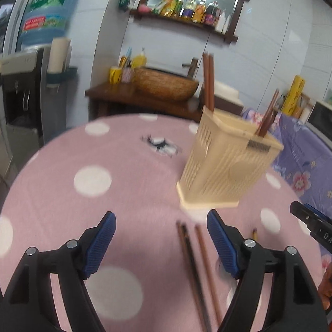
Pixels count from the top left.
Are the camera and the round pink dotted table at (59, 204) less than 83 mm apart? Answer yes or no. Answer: No.
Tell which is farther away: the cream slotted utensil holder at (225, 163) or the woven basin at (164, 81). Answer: The woven basin.
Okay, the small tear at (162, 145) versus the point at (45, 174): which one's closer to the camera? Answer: The point at (45, 174).
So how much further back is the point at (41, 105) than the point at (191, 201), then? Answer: About 278 mm.
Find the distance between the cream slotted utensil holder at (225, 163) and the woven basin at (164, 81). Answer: About 629 mm.
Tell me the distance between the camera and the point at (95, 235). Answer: About 75 mm.
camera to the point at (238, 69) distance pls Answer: About 942 mm.
